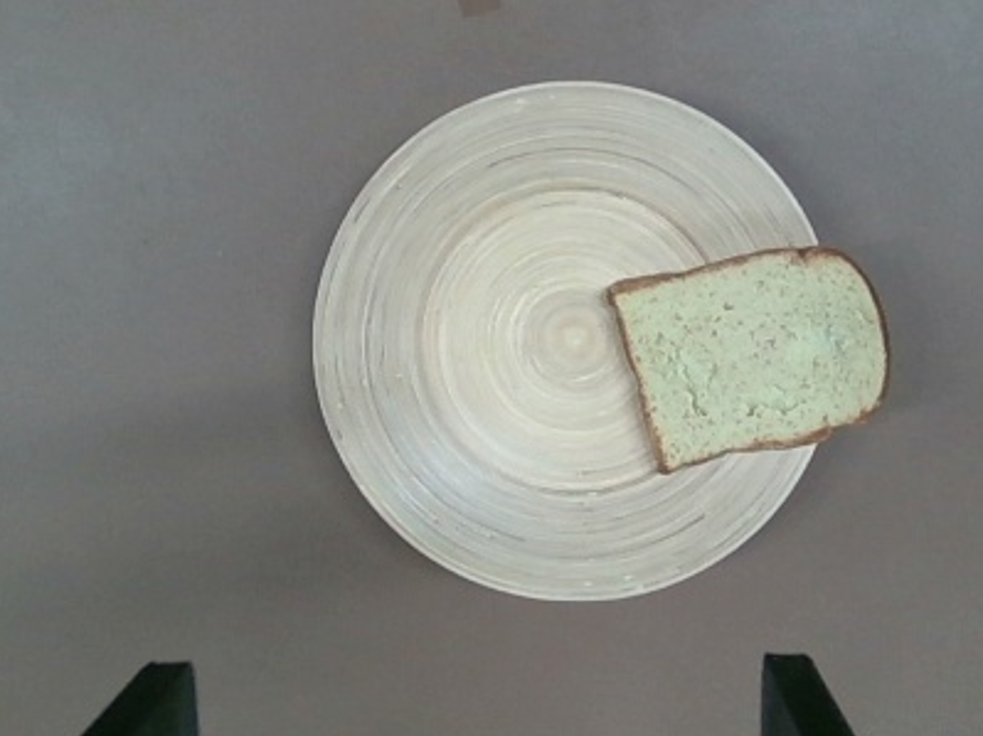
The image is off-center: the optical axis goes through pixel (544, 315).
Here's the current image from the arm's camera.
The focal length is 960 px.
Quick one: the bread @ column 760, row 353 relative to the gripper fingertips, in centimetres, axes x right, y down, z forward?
(13.0, -4.2, 36.5)
